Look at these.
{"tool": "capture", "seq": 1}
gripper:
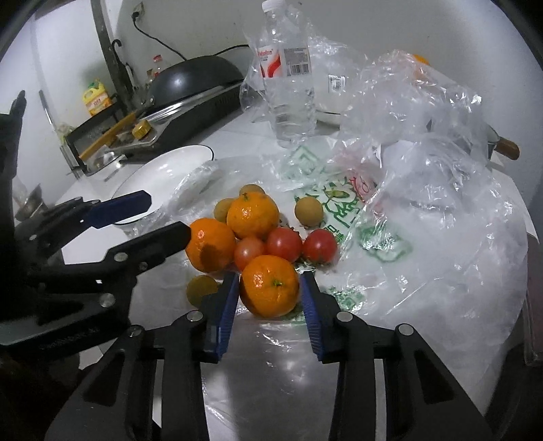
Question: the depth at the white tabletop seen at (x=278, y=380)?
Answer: Maybe 10.1 centimeters.

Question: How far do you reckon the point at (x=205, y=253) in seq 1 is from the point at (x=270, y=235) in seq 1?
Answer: Somewhere around 5.0 centimeters.

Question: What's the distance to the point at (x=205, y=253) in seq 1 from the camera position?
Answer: It's about 14.5 centimeters away.

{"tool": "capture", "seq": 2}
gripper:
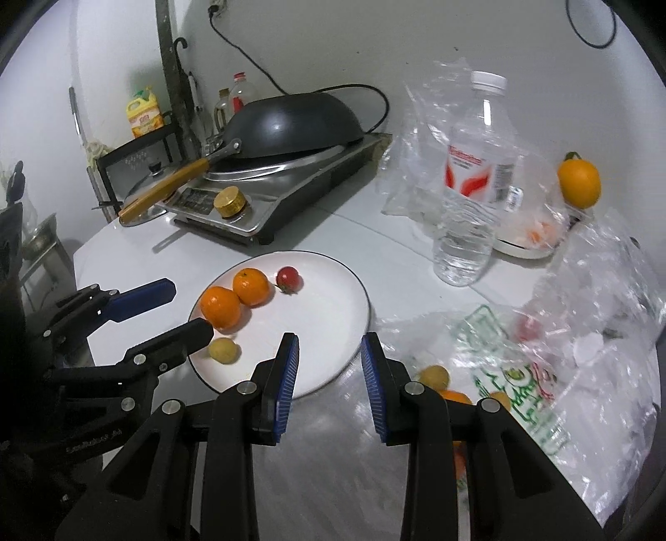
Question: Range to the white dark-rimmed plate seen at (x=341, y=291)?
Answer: Maybe 25.5 centimeters.

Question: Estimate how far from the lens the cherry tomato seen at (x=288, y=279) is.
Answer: About 26.5 centimeters from the camera.

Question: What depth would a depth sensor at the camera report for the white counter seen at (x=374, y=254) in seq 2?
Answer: I'd say 32.7 centimeters.

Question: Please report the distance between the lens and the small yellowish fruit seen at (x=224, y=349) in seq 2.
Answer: It's roughly 20.9 centimeters from the lens.

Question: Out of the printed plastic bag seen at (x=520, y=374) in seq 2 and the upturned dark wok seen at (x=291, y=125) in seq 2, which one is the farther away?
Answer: Probably the upturned dark wok.

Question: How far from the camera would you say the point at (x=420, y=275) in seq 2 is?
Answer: 29.0 centimeters, roughly.

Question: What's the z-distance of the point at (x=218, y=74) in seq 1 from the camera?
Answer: Somewhere near 42.3 centimeters.

